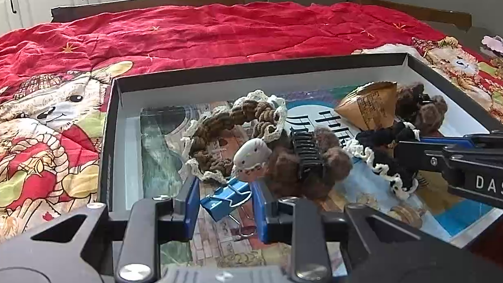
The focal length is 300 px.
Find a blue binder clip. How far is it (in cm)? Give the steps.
Position in the image: (226, 201)
Edges: (207, 212), (248, 184)
Apparent size = sqrt((248 - 207)**2 + (212 - 184)**2) = 50 px
Physical size ~ 2.4 cm
Distance = focal length * physical size / apparent size = 300 * 2.4 / 50 = 14.4 cm
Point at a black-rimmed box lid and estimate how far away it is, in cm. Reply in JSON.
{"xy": [261, 73], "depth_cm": 27.3}
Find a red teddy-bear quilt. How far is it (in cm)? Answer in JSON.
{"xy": [25, 106], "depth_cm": 27.5}
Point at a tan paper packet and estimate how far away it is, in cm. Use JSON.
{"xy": [367, 106], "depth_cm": 22.7}
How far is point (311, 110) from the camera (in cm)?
26.3
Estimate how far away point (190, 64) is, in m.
0.347
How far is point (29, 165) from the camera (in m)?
0.203
